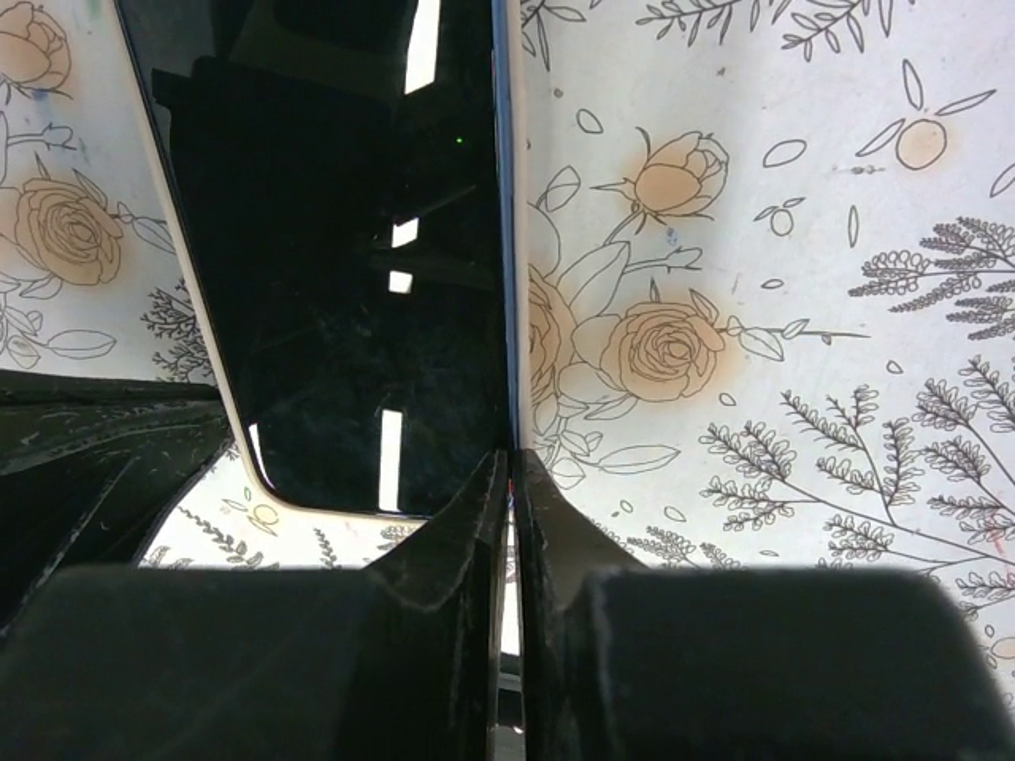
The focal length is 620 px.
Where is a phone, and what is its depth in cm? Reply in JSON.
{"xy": [333, 162], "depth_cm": 12.5}
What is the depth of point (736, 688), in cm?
3.0
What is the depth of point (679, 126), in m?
0.12
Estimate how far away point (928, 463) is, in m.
0.15
